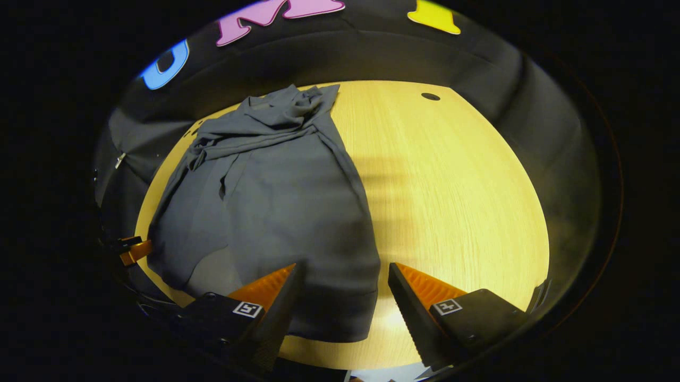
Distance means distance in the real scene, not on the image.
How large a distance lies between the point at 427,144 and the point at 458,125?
0.416ft

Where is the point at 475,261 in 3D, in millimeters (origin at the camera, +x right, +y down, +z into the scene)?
(161, 90, 143)

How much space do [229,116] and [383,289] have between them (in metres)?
0.621

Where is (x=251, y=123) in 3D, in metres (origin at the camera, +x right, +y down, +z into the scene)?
(-0.203, -0.184, 0.313)

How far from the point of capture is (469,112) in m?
0.302

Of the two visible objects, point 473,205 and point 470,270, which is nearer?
point 470,270

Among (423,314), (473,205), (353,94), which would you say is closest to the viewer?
(423,314)

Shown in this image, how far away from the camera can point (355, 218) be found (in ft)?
0.636

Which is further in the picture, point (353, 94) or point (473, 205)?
point (353, 94)

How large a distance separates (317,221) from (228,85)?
63.5 cm

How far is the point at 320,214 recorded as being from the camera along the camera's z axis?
0.201m

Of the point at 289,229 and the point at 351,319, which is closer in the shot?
the point at 351,319

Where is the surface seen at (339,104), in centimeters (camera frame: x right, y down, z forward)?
(-0.4, -24.6, 35.4)

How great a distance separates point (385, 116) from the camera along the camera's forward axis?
0.304 meters

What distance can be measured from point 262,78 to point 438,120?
54.3 cm

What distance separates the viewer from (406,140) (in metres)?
0.260

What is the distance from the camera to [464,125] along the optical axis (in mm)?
272

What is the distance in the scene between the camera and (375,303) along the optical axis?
139 millimetres

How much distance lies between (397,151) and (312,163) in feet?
0.439

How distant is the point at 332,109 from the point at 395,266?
366 mm

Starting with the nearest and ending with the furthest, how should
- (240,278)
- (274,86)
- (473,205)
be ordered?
(240,278) < (473,205) < (274,86)

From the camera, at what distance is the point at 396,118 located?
0.299 m

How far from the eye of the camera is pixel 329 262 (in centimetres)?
16.8
